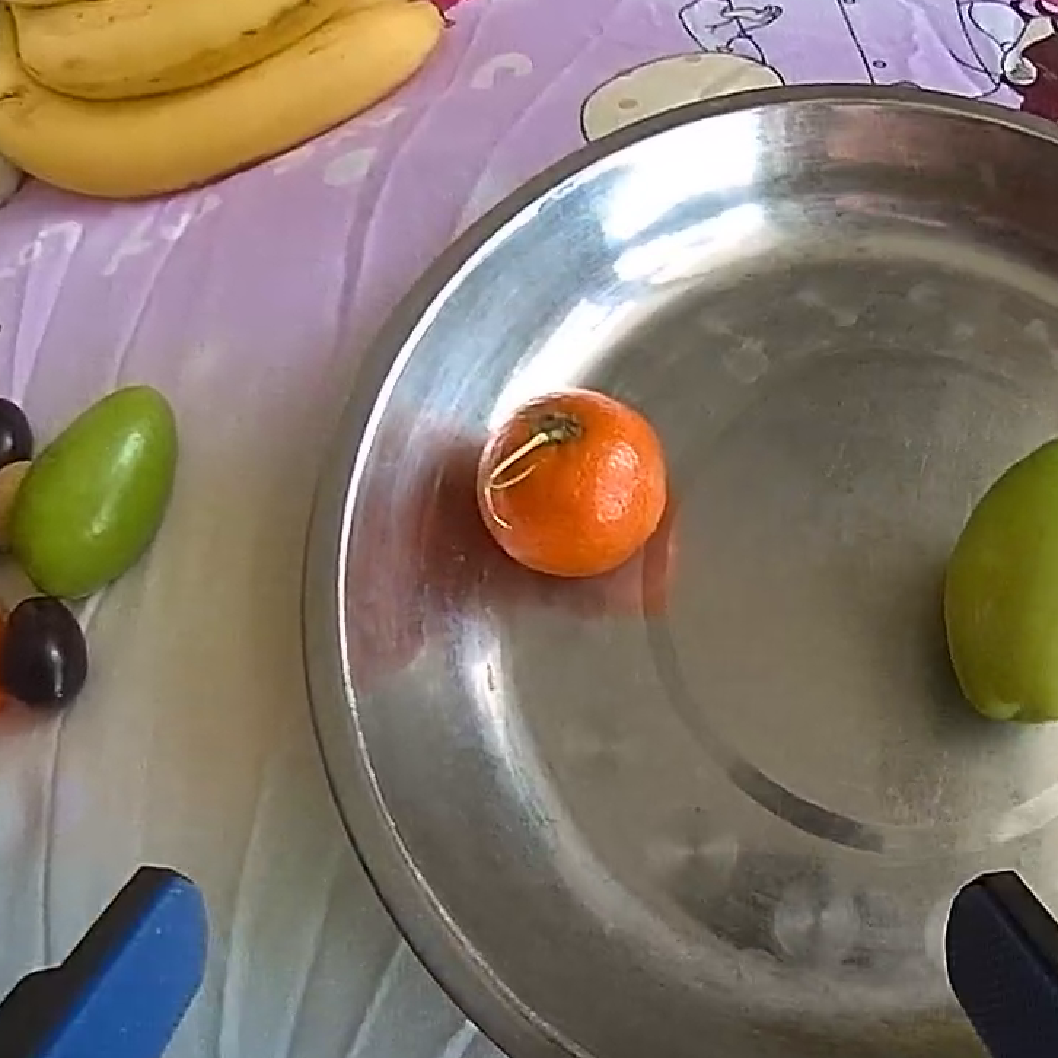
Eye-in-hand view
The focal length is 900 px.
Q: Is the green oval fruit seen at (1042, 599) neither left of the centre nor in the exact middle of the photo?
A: yes
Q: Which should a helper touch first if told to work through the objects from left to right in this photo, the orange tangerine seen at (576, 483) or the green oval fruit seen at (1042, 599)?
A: the orange tangerine
